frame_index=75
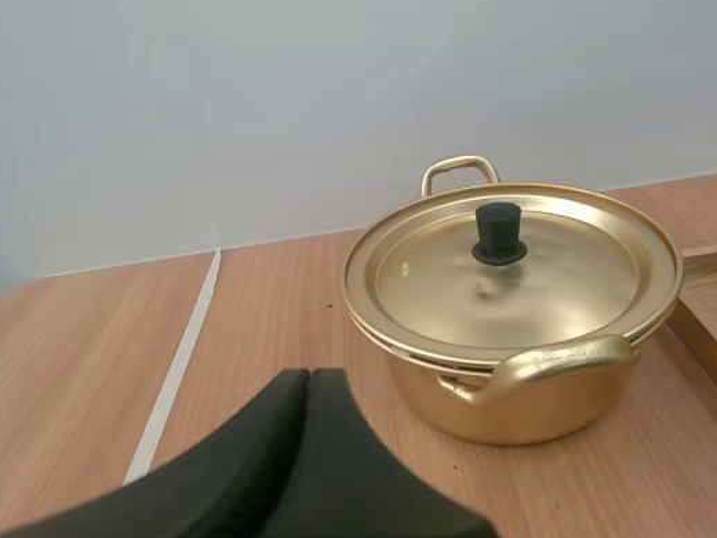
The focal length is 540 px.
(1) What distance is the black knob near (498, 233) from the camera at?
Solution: 267 mm
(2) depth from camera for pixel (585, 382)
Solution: 231 mm
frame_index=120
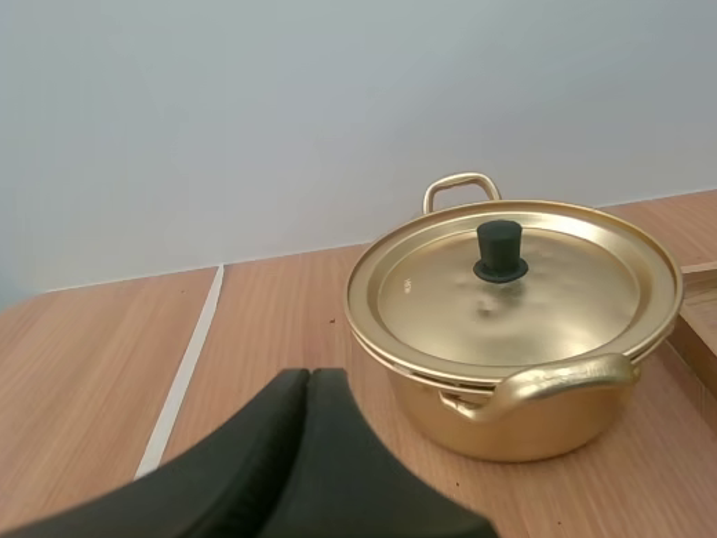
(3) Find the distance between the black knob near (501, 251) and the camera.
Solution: 269 mm
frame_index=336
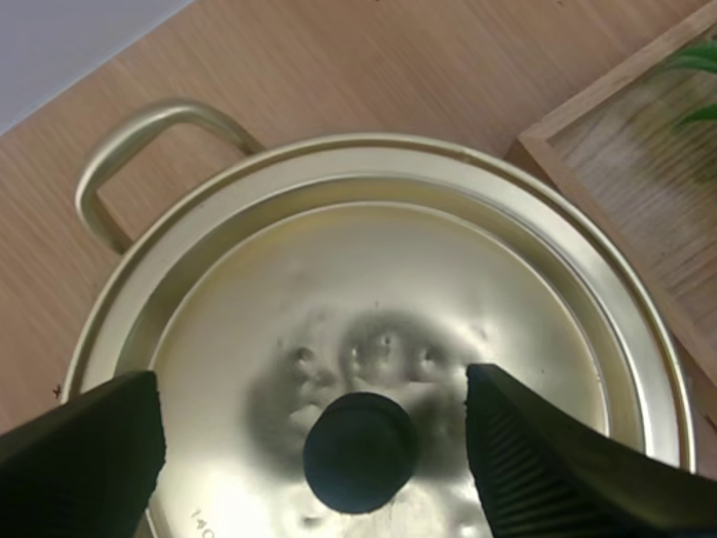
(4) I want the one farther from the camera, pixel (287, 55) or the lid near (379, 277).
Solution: Pixel (287, 55)
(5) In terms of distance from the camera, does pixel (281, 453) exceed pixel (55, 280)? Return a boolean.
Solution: False
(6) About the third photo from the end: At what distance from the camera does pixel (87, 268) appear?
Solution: 529 mm
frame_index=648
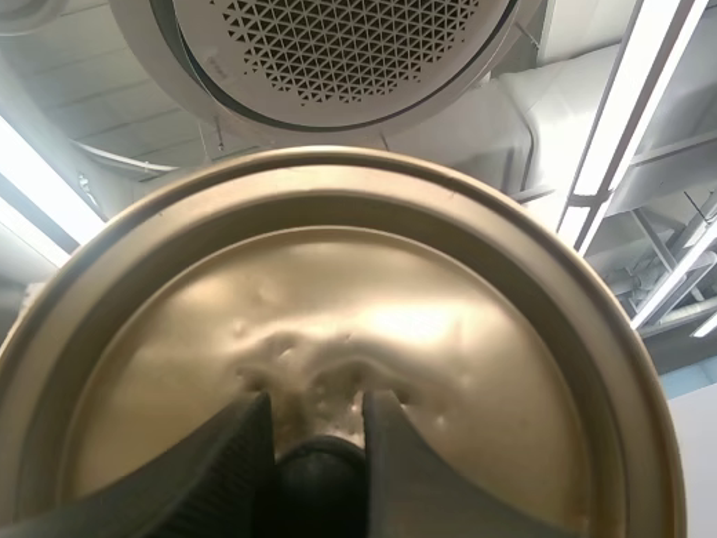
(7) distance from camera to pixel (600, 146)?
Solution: 1607 mm
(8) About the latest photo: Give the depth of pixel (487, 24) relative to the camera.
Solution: 1190 mm
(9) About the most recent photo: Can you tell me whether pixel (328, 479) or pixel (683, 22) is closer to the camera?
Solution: Pixel (328, 479)
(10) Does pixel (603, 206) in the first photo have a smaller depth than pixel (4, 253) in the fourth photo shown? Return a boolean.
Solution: True
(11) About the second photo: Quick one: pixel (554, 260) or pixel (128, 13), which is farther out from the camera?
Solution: Pixel (128, 13)
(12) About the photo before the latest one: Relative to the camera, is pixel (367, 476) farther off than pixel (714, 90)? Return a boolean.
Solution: False
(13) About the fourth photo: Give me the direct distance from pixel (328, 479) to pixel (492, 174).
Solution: 1740 mm
